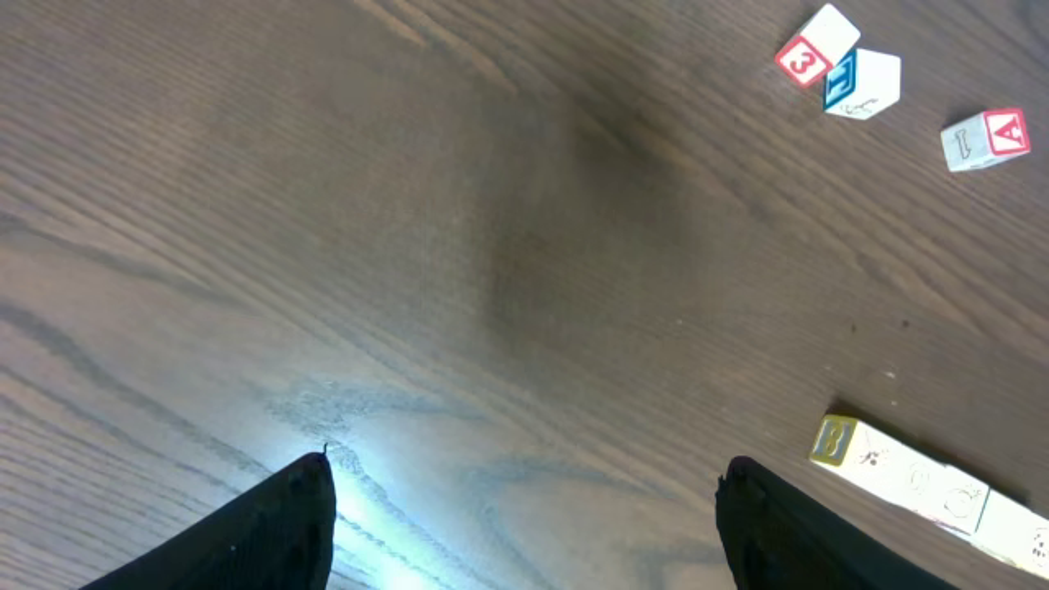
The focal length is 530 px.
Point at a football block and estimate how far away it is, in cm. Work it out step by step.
Pixel: (825, 38)
Edges: (800, 29), (835, 63)
Apparent size = √((835 - 800)² + (63 - 29)²) = 49 px
Actual size ≈ 3.0 cm
Depth = focal length · actual size / apparent size = 530 · 3.0 / 49 = 32.4 cm
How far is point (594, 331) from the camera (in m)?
0.313
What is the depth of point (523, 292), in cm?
30.9
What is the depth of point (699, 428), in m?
0.315
